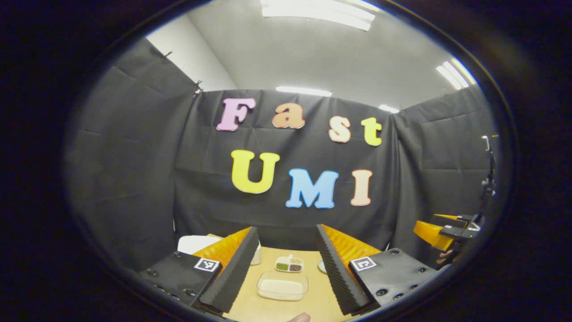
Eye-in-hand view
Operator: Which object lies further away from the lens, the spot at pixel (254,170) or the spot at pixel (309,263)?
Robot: spot at pixel (254,170)
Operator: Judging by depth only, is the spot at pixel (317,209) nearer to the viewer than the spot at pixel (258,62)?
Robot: yes
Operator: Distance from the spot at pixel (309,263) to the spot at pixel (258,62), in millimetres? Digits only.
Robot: 3375
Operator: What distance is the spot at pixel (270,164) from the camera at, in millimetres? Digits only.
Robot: 1011
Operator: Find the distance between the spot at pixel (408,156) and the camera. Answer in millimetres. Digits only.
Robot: 744
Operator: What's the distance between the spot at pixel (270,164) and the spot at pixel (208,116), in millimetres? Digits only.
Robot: 757
